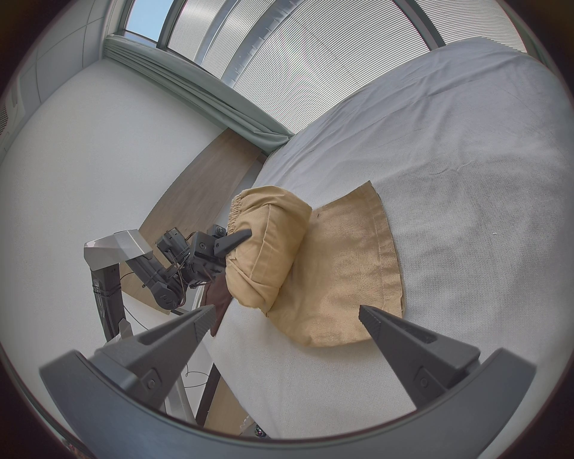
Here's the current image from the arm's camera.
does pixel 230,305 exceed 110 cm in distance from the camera No.
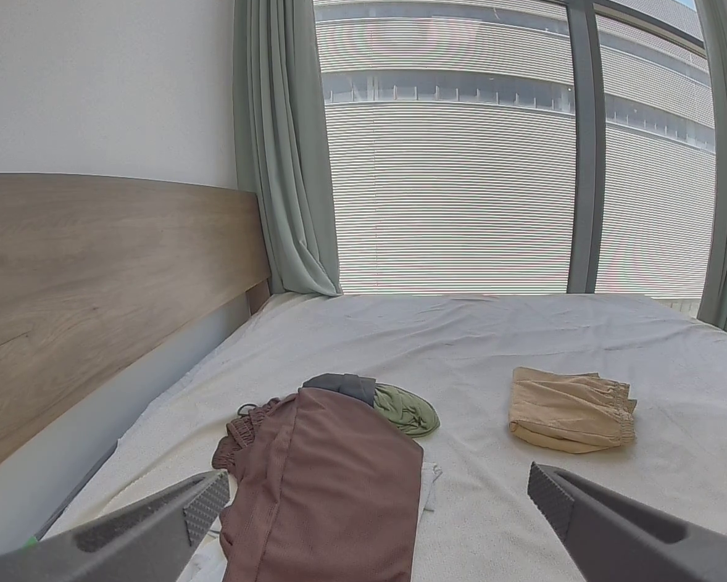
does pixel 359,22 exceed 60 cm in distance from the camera Yes.
